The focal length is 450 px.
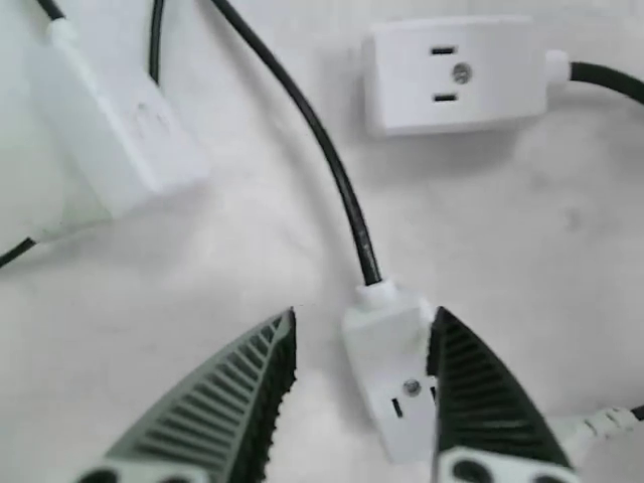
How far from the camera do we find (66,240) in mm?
166

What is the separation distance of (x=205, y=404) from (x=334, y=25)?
119 millimetres

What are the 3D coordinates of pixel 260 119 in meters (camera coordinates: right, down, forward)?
(-0.021, -0.041, 0.153)

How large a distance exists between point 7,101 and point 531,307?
196 mm

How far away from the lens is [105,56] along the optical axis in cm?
12.5

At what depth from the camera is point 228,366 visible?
10.3cm

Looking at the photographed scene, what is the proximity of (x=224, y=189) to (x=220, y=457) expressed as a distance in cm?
9.6

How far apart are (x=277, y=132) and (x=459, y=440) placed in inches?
4.28

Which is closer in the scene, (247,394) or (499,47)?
(247,394)

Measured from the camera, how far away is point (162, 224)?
0.161 meters

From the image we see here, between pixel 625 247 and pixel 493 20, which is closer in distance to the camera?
pixel 493 20

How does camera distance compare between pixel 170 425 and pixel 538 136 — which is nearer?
pixel 170 425

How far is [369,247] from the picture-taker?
5.42 inches

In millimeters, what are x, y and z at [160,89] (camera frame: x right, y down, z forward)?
(-55, -52, 155)

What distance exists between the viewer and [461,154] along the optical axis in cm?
14.7

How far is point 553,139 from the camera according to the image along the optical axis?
5.63 inches

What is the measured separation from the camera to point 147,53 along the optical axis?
0.155 metres
